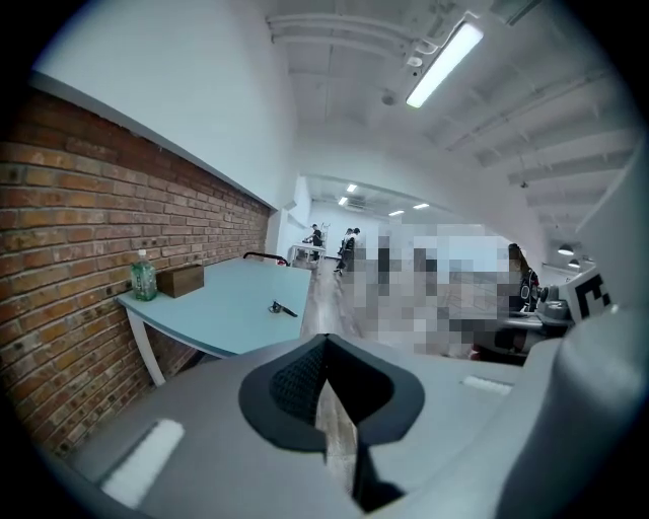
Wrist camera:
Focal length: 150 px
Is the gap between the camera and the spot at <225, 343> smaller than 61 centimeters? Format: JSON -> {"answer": true}
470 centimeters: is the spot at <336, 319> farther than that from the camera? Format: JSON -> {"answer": false}
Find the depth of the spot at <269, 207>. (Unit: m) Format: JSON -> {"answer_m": 2.032}
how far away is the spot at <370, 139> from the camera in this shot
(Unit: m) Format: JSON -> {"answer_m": 2.264}
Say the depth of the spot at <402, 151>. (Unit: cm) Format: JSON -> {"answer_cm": 231.4}
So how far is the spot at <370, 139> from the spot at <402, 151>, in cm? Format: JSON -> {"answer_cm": 63.5}
